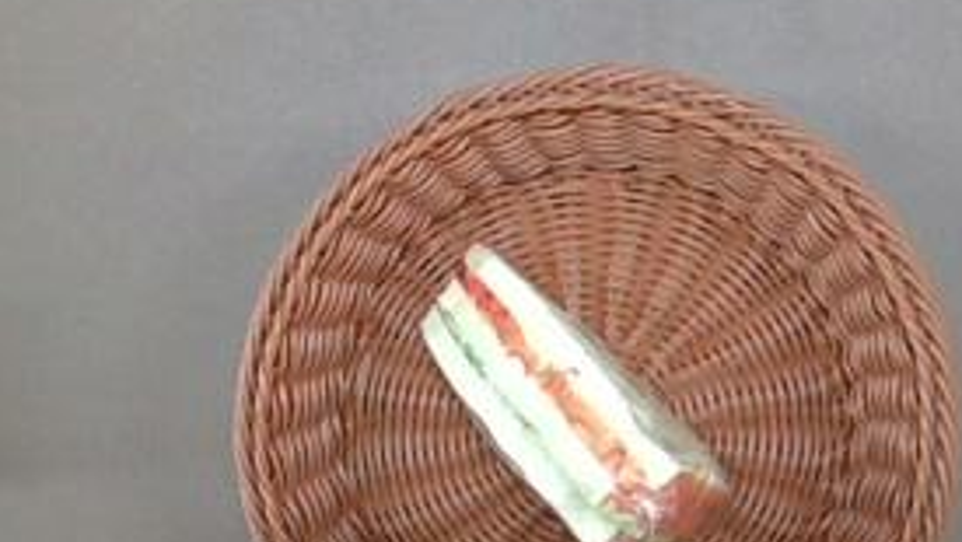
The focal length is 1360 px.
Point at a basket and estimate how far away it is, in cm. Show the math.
Position in the image: (701, 225)
Endpoints: (239, 424), (956, 424)
Apparent span = 956 − 239 = 717 px
Physical span ≈ 28.8 cm
Depth = focal length × physical span ÷ apparent span = 1360 × 28.8 ÷ 717 = 54.6 cm
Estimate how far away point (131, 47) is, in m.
0.586
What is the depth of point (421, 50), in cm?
58.1
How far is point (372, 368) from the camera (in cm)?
59.1
